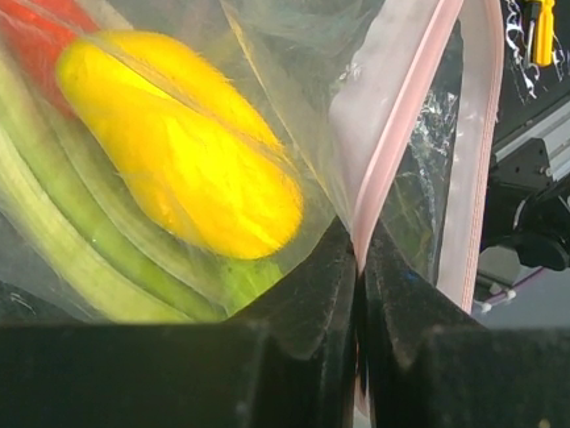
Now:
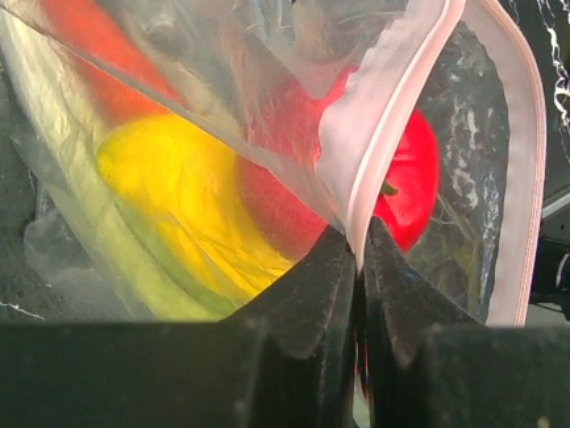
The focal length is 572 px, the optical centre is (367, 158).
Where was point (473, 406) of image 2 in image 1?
on the gripper
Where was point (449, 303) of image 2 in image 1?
on the gripper
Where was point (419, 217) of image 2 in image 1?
hidden
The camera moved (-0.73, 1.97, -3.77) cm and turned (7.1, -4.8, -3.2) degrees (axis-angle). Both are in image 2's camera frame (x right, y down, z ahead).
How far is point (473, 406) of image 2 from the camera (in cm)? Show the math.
Same point in image 1: it moves with the camera, so can't triangulate
Estimated depth ≈ 3.1 cm
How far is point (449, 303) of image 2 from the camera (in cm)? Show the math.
Same point in image 1: it moves with the camera, so can't triangulate
Estimated depth ≈ 8.8 cm
